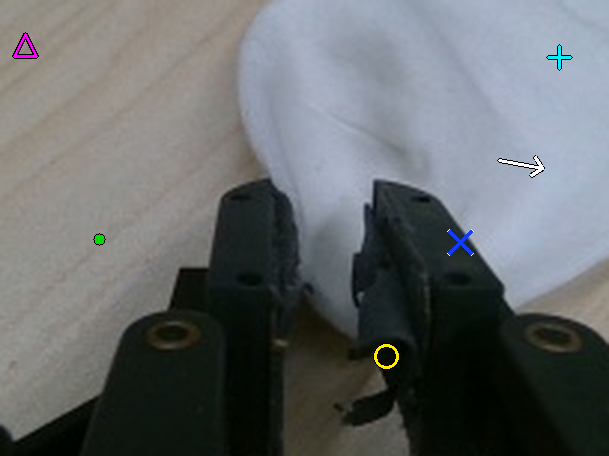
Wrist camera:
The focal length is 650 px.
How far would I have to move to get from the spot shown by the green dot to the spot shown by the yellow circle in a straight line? 5.9 centimetres
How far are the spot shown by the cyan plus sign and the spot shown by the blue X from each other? 7.8 centimetres
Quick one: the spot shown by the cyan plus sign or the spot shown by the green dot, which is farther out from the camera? the spot shown by the cyan plus sign
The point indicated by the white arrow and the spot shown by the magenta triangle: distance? 10.3 centimetres
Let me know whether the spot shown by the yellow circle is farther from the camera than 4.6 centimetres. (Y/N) Y
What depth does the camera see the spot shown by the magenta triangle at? 12.9 centimetres
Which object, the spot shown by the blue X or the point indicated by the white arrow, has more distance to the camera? the point indicated by the white arrow
